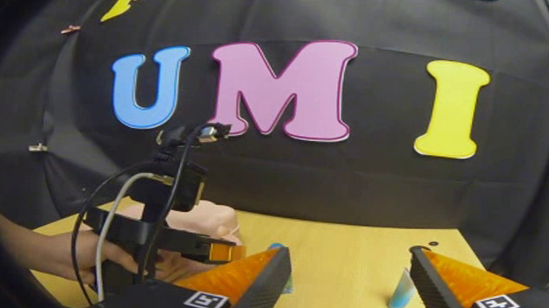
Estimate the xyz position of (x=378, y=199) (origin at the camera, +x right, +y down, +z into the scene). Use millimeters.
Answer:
(264, 134, 566)

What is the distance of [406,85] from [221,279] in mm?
536

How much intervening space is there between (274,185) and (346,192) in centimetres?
19.3

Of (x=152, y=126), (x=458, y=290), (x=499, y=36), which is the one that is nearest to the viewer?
(x=458, y=290)

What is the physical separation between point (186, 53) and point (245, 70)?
229 millimetres

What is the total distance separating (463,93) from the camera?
410 mm

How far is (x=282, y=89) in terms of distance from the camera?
54.8 cm

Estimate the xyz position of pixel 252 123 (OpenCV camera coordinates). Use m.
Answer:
(-0.058, -0.085, 0.600)

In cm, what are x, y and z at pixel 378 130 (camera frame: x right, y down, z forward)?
(23.2, -6.4, 51.0)

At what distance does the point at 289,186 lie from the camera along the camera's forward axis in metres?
0.63

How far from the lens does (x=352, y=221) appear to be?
61.0 cm

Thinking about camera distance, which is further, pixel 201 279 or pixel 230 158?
pixel 230 158

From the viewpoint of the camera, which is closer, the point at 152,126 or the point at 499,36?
the point at 499,36

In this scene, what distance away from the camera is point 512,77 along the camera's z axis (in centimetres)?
34.0

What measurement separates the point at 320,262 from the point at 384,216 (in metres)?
0.24

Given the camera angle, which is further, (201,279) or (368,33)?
(368,33)

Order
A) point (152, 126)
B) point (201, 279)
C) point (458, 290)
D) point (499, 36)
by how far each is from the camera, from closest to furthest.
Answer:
point (458, 290) → point (201, 279) → point (499, 36) → point (152, 126)

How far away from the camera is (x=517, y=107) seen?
355 mm

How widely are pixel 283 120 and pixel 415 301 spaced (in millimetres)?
525

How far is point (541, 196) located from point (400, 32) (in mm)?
699

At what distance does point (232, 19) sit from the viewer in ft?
1.77

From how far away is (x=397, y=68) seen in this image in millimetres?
453

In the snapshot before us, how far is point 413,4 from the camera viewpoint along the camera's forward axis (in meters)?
0.39
